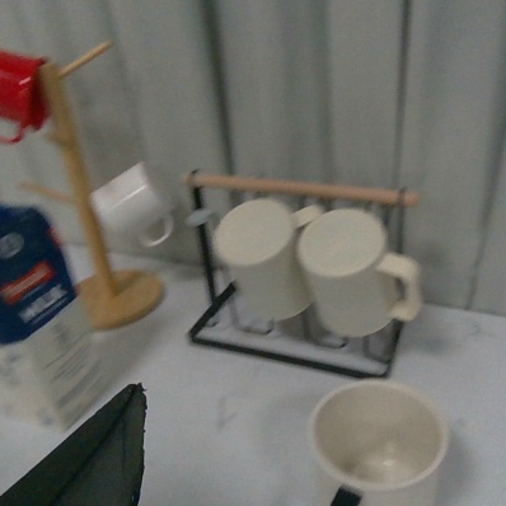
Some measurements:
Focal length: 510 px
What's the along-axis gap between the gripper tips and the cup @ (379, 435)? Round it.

The forward offset of the cup @ (379, 435) from the gripper's fingertips along the approach axis is 8 inches.

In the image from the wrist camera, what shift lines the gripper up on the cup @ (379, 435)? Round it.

The horizontal and vertical correction to target the cup @ (379, 435) is 2 inches to the right and 10 inches down.

